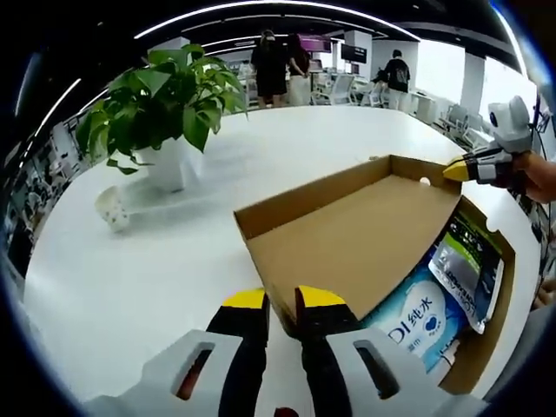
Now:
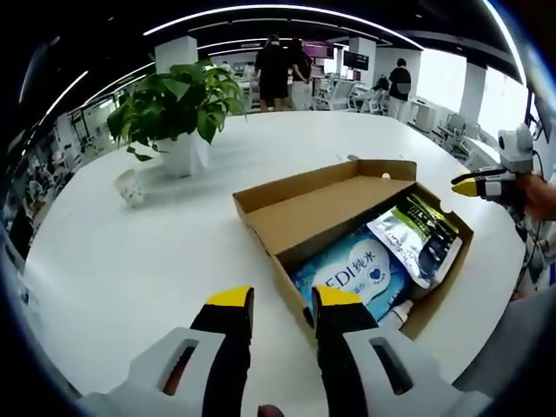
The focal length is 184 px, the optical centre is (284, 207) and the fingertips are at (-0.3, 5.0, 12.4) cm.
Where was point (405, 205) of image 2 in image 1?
[456, 228]
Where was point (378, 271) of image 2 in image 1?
[434, 320]
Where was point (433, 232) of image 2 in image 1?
[482, 259]
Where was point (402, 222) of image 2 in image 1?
[457, 253]
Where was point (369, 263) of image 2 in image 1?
[426, 312]
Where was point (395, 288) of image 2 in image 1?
[449, 335]
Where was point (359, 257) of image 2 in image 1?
[415, 307]
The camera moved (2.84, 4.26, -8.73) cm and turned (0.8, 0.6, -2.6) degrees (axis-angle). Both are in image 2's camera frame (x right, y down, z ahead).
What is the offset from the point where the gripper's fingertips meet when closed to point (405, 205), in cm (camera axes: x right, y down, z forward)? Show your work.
Match in image 1: (456, 228)
Lens distortion: too large to triangulate
Estimated depth ≈ 25.2 cm
Right of the camera ≈ 19.5 cm
Down from the camera ≈ -0.3 cm
From the fingertips = (right, down, depth) − fingertips = (19.5, -0.3, 25.2) − (-0.3, 5.0, 12.4) = (19.8, -5.3, 12.8) cm
Between the fingers? no
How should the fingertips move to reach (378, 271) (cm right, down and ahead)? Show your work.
Match in image 1: (434, 320)
Lens distortion: too large to triangulate
Estimated depth ≈ 20.0 cm
Right of the camera ≈ 11.8 cm
Down from the camera ≈ 8.1 cm
From the fingertips = (right, down, depth) − fingertips = (11.8, 8.1, 20.0) − (-0.3, 5.0, 12.4) = (12.1, 3.1, 7.6) cm
Between the fingers? no
